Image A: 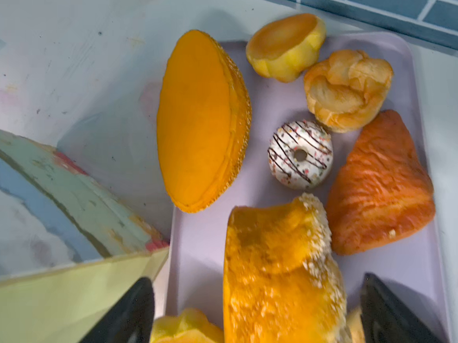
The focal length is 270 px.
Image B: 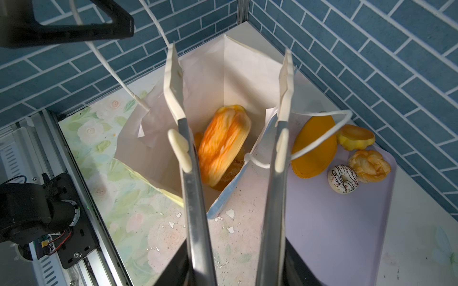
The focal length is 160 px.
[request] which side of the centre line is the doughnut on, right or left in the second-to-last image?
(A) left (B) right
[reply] (B) right
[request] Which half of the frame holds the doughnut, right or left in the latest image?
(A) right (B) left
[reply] (A) right
